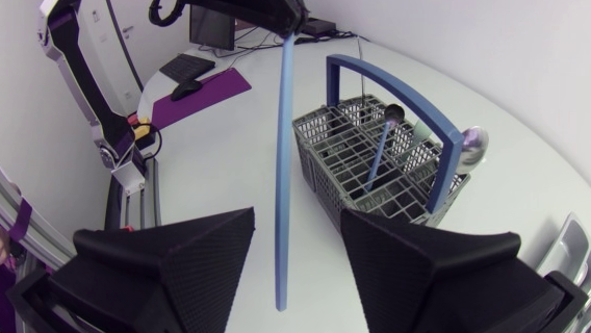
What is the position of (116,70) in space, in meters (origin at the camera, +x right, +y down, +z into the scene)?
(-2.129, -1.085, 2.015)

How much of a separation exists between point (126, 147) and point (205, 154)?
0.185 metres

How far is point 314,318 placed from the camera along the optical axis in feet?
0.848

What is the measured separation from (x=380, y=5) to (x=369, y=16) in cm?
8.7

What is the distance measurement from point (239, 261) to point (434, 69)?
0.839 metres

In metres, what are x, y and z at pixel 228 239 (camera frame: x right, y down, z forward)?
(-0.026, 0.029, 0.087)

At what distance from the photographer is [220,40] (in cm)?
89.2

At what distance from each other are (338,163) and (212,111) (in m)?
0.492

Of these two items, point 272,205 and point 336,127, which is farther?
point 272,205

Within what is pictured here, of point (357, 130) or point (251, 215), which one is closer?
point (251, 215)

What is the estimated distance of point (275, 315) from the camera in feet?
0.879

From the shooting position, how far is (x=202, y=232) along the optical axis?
70 mm

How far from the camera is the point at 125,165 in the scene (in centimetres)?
38.3

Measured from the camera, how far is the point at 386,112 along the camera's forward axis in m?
0.285

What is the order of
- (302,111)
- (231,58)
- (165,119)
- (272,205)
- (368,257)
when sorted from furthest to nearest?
(231,58)
(165,119)
(302,111)
(272,205)
(368,257)

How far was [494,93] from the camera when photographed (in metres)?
0.485

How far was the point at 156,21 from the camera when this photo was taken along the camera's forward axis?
16.3 cm

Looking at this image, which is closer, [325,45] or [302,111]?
[302,111]

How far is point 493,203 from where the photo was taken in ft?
1.007

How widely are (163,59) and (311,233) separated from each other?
2.782 m

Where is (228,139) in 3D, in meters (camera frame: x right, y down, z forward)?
(-0.157, -0.061, 0.535)

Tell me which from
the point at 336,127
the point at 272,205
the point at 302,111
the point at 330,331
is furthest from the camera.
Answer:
the point at 302,111

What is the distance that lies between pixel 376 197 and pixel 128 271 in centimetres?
23.1
